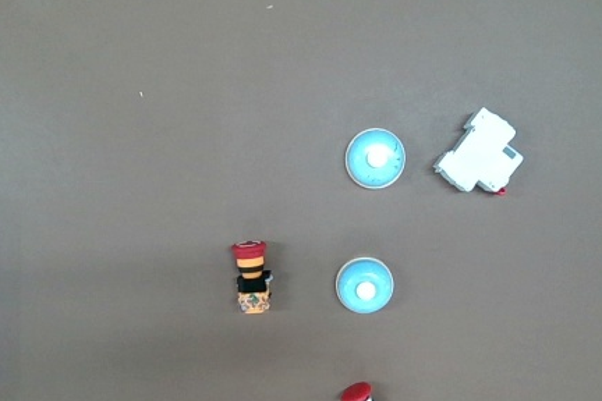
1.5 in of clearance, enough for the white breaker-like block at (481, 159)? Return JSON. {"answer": false}
